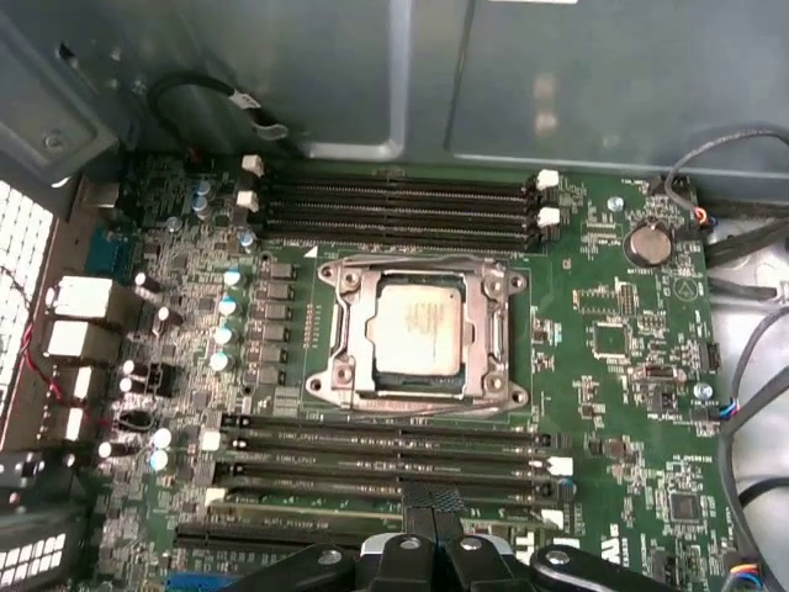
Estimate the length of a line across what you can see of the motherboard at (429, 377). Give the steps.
Real span ≈ 28.5 cm
Endpoints: (115, 373), (716, 381)
Apparent span = √((716 − 115)² + (381 − 373)²) = 601 px
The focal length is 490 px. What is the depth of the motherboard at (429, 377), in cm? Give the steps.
Depth = focal length × real span / apparent span = 490 × 28.5 / 601 = 23.2 cm
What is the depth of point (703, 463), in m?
0.219
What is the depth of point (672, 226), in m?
0.250
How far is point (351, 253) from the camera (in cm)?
24.6
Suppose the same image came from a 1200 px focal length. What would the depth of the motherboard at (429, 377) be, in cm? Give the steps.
Depth = focal length × real span / apparent span = 1200 × 28.5 / 601 = 56.9 cm
